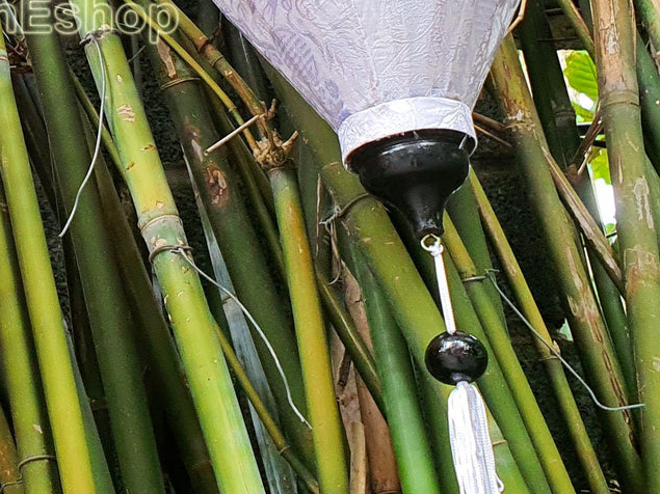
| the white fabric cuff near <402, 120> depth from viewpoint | 62 in |
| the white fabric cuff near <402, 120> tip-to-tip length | 4 in |
